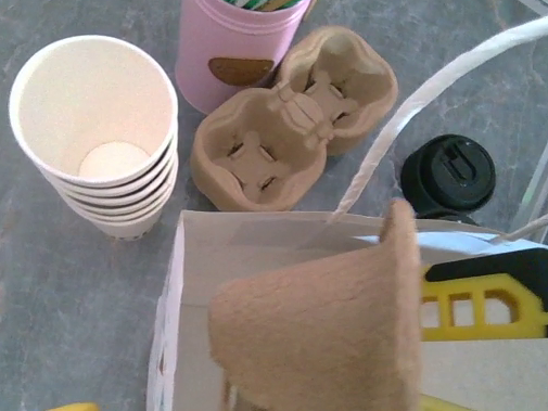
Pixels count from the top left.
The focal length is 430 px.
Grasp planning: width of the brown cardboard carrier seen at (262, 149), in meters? 0.090 m
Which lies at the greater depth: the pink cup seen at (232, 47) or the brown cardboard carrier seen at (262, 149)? the brown cardboard carrier
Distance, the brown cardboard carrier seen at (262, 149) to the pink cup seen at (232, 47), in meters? 0.100 m
